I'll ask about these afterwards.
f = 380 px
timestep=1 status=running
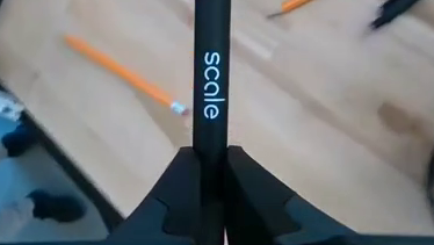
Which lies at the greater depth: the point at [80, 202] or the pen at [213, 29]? My answer is the point at [80, 202].
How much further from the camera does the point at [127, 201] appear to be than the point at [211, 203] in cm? That's about 31.5 cm.
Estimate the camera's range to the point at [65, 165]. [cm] That's 44.5 cm.
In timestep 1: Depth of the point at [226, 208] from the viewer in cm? Close to 9.0 cm.
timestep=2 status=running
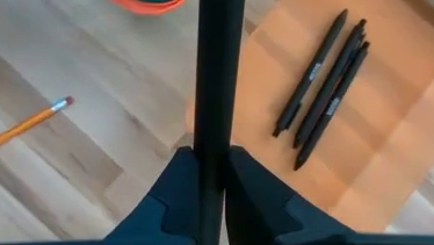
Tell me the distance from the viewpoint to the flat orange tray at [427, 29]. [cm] About 40.4 cm.
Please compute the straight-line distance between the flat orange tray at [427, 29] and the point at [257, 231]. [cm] That's roughly 41.2 cm.
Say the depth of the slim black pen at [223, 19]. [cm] It's 8.9 cm away.
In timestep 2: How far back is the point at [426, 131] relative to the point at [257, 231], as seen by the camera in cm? The point at [426, 131] is 33.8 cm farther back.
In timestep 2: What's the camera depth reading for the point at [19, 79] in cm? It's about 33.5 cm away.
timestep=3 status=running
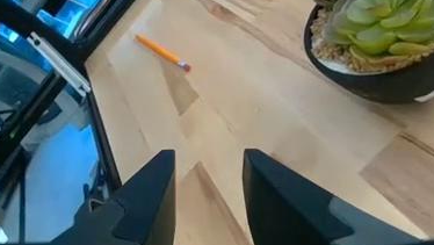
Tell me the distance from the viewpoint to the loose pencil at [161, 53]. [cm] The loose pencil at [161, 53] sits about 50.2 cm away.
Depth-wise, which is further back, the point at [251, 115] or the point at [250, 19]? The point at [250, 19], by depth.
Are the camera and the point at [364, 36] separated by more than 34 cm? No.
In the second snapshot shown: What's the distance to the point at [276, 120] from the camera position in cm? The point at [276, 120] sits about 37.9 cm away.
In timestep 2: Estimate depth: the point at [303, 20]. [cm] Estimated at 38.1 cm.
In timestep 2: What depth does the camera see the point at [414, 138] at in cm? 40.4 cm from the camera.
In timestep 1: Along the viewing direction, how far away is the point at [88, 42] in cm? Roughly 40.6 cm from the viewpoint.
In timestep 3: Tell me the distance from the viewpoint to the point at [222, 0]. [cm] About 47.2 cm.
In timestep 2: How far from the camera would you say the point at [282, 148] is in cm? About 38.0 cm.
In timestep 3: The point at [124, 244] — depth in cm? Around 5.6 cm.
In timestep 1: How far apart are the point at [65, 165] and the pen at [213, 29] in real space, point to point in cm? About 40.2 cm, straight-line.
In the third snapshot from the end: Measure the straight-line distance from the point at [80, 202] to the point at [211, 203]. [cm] Approximately 160.0 cm.
